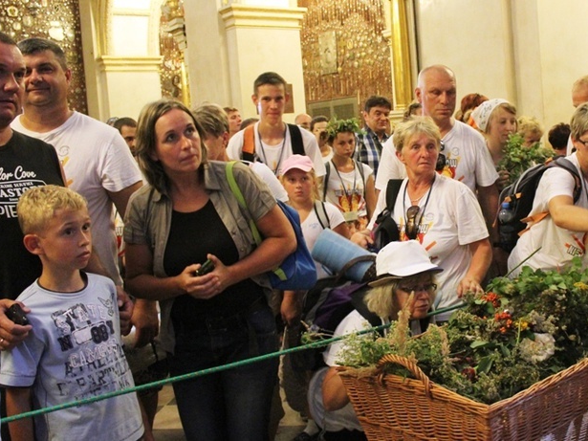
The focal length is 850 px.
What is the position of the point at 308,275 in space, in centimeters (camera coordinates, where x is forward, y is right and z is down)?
(351, 6, 23)

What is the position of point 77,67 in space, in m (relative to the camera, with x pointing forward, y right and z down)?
(17.11, -4.32, -3.06)

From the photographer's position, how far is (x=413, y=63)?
1300cm

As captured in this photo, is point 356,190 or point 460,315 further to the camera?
point 356,190

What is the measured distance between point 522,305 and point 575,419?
482 millimetres

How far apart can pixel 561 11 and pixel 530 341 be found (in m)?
5.92

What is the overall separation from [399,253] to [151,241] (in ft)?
3.30

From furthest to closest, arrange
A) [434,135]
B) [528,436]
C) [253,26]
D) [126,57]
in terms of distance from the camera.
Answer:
[126,57] → [253,26] → [434,135] → [528,436]

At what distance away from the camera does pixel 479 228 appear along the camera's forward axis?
409 cm

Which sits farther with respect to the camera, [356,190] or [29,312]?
[356,190]

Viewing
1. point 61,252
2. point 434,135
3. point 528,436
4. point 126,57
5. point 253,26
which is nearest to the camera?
point 528,436

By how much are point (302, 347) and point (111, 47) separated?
14.7m

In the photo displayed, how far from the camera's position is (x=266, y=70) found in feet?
33.0

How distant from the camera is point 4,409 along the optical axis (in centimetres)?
300

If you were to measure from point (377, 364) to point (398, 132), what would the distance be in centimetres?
203

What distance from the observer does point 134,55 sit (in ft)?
55.2

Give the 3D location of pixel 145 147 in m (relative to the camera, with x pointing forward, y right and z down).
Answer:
(3.35, -0.58, -0.29)

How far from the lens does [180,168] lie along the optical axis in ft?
10.8

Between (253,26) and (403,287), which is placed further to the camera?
(253,26)

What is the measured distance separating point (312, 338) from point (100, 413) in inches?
41.4

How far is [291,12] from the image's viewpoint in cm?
1024

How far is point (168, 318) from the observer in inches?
133

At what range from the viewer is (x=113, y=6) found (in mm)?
16761
